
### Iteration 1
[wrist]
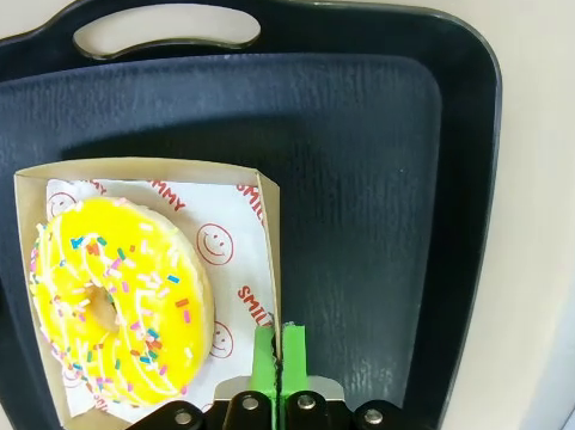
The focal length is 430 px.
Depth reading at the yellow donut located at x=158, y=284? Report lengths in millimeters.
153 millimetres.

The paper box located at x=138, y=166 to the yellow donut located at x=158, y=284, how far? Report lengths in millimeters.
46 millimetres.

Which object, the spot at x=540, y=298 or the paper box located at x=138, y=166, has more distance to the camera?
The spot at x=540, y=298.


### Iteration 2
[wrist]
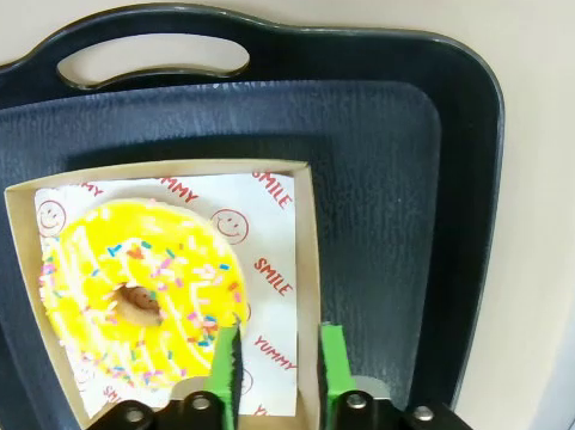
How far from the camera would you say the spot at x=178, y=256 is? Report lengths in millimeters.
164 millimetres.


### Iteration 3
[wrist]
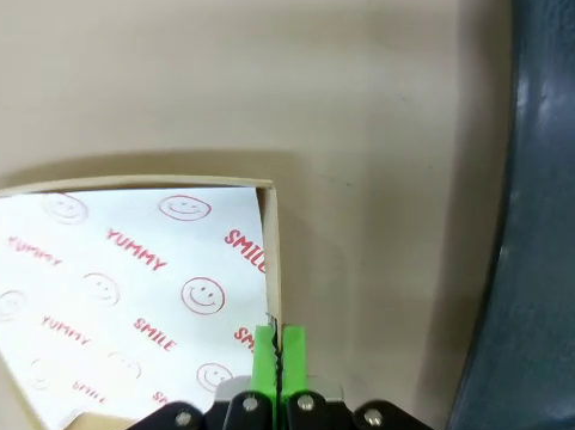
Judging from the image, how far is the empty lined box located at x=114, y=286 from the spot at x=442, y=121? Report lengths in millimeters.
136 millimetres.

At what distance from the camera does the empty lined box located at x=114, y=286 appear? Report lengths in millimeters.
158 millimetres.

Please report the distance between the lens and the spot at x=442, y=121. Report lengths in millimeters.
142 millimetres.


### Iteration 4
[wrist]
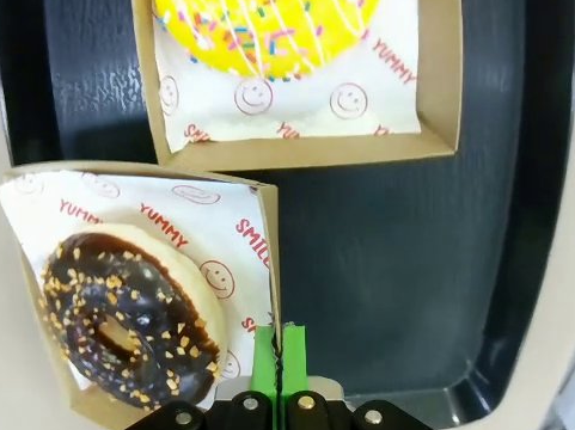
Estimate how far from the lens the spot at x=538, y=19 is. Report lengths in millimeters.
184 millimetres.

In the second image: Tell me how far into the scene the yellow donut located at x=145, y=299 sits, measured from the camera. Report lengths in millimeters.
177 millimetres.

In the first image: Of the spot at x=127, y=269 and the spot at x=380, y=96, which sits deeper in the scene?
The spot at x=380, y=96.

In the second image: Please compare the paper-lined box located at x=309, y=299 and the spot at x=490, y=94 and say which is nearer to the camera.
The spot at x=490, y=94.

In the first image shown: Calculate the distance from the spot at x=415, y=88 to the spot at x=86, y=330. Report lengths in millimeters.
181 millimetres.

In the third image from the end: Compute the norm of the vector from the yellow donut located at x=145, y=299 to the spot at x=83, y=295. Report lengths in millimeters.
27 millimetres.

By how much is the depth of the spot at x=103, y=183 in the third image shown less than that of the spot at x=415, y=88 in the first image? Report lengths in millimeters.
49 millimetres.

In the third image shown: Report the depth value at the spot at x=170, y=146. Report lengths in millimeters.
152 millimetres.

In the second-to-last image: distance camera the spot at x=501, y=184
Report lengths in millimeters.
148 millimetres.

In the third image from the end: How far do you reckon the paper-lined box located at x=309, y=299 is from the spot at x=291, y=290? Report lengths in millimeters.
16 millimetres.

